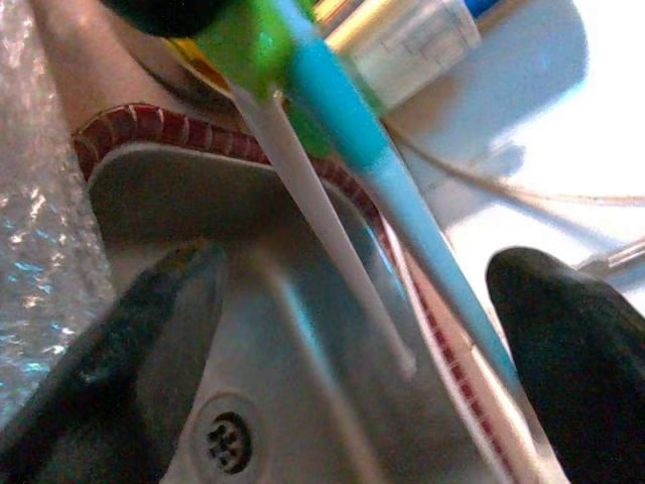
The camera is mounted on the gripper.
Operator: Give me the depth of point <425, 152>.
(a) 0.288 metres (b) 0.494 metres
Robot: b
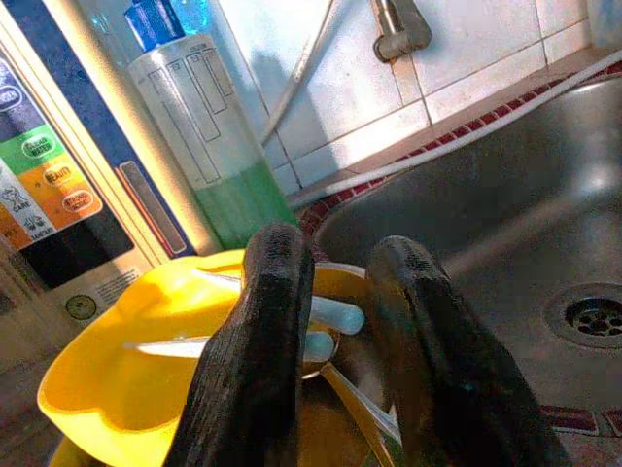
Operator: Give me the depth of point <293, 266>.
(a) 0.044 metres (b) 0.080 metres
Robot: b
